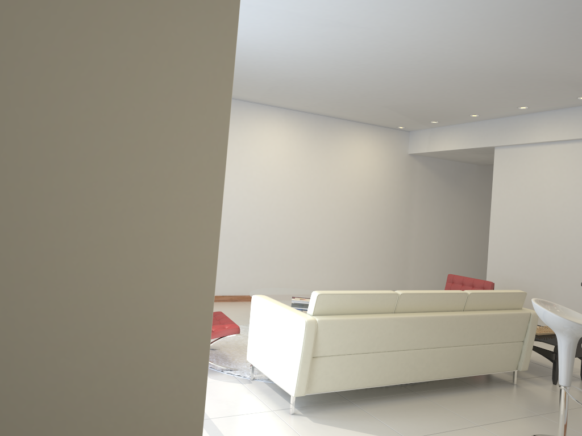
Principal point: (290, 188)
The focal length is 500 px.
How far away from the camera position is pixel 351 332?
3.82 meters

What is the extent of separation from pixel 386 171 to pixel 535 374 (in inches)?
186

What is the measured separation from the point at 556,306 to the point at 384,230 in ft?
18.4

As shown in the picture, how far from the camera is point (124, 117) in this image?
1554 millimetres

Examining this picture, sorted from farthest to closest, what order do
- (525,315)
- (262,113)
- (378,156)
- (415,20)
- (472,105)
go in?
1. (378,156)
2. (262,113)
3. (472,105)
4. (525,315)
5. (415,20)

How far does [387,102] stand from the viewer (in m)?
7.35

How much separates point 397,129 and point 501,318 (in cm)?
542

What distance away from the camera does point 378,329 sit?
3935 millimetres

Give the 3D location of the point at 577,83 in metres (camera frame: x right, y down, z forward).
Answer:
(3.23, -1.18, 5.67)

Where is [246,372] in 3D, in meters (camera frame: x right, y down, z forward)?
(-0.40, 1.68, 4.57)

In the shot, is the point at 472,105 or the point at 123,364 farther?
the point at 472,105

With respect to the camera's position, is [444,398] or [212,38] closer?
[212,38]

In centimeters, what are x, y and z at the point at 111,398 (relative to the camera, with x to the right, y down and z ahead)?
(-55, 64, 154)

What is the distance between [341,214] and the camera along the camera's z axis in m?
8.88

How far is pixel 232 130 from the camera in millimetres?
7934

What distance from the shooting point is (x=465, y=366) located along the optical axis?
14.7ft

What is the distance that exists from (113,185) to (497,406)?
4.01m

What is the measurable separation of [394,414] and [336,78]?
394 centimetres

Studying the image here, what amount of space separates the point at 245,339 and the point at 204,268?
14.0ft

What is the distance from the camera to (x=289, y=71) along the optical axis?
242 inches

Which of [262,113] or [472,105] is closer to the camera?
[472,105]

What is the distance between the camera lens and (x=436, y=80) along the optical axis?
236 inches

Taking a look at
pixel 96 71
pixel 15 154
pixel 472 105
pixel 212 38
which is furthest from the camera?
pixel 472 105
